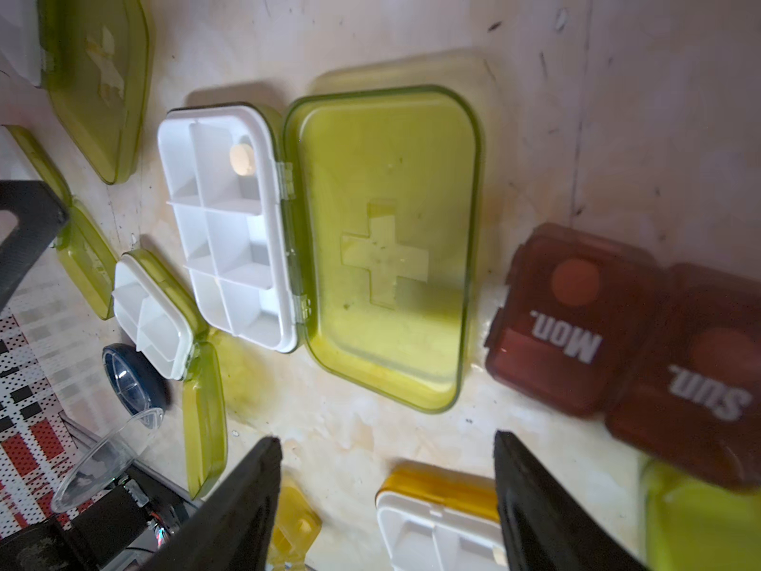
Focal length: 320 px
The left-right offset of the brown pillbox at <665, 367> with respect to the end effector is 2.3 in to the right.
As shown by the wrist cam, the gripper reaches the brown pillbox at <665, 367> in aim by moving up.
